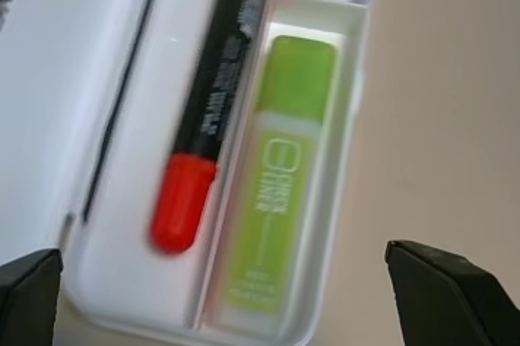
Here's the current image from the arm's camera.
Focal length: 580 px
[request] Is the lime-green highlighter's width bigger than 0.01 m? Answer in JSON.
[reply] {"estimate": true}
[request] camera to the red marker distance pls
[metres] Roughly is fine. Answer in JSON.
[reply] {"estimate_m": 0.20}
